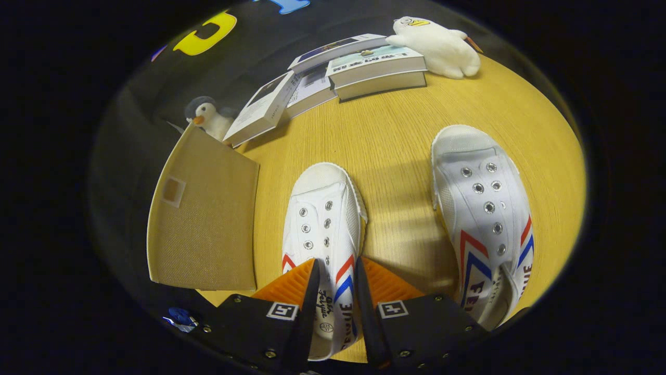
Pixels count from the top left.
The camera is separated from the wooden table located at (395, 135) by 203 mm.
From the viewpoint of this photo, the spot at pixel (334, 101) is 292 mm away.
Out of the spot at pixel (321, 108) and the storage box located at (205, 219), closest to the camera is the storage box located at (205, 219).
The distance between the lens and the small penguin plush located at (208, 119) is 323 mm.
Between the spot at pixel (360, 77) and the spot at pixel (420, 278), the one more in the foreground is the spot at pixel (420, 278).
